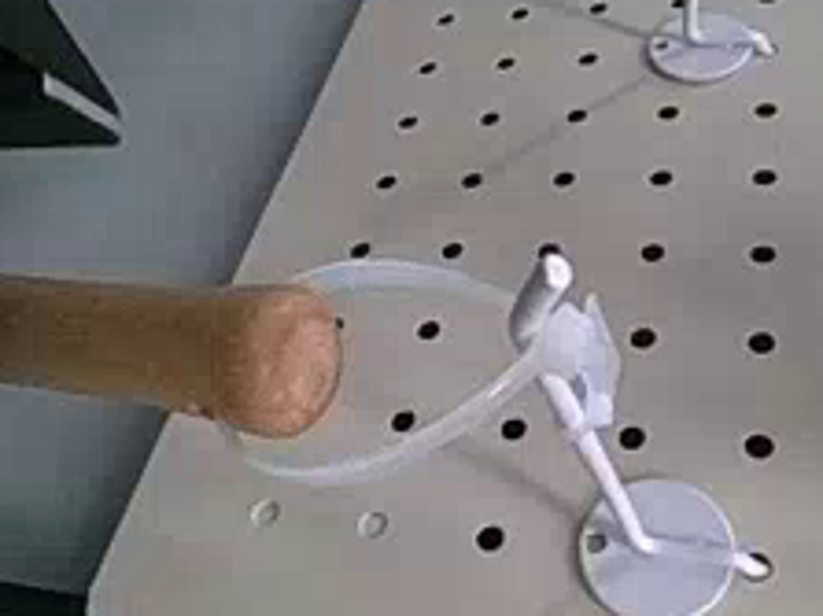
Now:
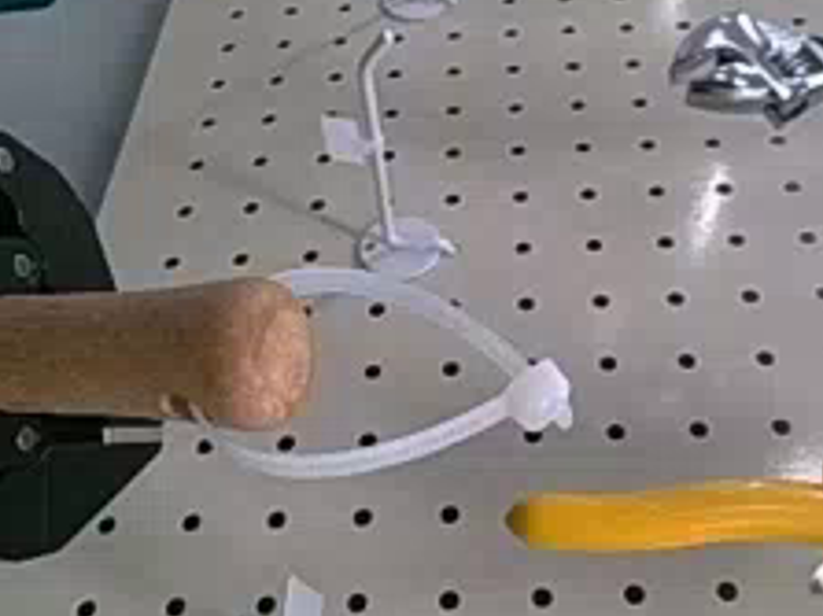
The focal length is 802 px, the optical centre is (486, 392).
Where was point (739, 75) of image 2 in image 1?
out of view
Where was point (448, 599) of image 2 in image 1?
[757, 445]
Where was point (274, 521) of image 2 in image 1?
hidden
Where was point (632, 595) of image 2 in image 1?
out of view
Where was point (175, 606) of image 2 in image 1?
[402, 421]
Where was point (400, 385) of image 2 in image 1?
[696, 194]
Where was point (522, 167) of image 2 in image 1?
out of view
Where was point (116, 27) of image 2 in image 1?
out of view
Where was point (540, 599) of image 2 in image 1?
out of view
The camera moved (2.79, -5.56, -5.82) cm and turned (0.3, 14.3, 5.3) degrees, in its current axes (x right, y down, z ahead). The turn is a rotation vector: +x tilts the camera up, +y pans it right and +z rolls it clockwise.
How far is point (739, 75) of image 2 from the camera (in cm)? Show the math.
Match in image 1: out of view, so can't triangulate
Estimated depth ≈ 24.5 cm
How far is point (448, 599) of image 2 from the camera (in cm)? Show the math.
Match in image 1: (757, 445)
Lens distortion: small
Without the rotation = (757, 445) rotated by (-0.3, -14.3, -5.3) degrees = (551, 431)
Shift in y = 431 - 599 = -168 px
Pixels from centre = 431 - 392 = 39 px
Depth = (focal length · move down - pixels from centre · move ahead) / shift = (802 · (-5.56) - 39 · (-5.82)) / (-168) = (-4459.12 - (-226.98)) / (-168) = -4232.14 / (-168) = 25.2 cm
